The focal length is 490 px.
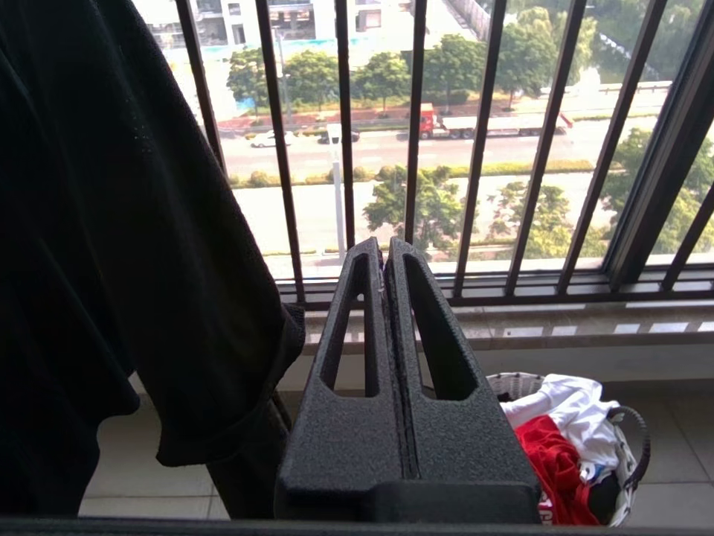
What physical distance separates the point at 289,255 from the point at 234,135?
319 mm

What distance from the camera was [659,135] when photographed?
978mm

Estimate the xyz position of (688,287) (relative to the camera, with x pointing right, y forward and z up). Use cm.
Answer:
(78.1, 117.2, -4.7)

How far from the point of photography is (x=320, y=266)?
1.160 metres

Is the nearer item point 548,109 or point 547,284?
point 548,109

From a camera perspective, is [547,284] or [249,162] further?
[547,284]

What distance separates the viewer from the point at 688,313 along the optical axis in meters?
1.187

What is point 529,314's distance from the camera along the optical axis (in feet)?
3.905

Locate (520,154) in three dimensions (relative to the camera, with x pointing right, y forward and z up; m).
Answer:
(0.319, 0.969, 0.224)

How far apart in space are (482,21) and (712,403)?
3.791ft

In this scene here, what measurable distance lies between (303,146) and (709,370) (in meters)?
1.145

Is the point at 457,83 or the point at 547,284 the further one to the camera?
the point at 547,284

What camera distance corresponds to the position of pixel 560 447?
0.830 meters

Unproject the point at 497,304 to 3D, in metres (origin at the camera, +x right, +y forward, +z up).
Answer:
(0.334, 1.181, -0.086)

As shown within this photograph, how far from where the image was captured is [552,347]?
3.810ft

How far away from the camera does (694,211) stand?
1.085 m

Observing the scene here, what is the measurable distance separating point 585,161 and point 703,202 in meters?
0.286

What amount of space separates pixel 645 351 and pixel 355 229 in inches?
29.94

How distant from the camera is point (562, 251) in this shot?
116.2cm

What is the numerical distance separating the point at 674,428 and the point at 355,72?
117.0 centimetres

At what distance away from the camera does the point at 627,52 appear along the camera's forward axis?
2.776ft
